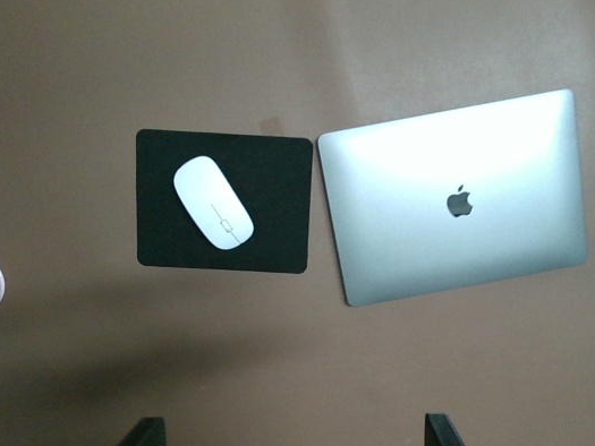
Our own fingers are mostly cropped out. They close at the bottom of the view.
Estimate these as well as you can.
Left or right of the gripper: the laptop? right
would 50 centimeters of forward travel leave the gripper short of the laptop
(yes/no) no
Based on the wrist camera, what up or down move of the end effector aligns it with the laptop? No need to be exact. 10 centimeters up
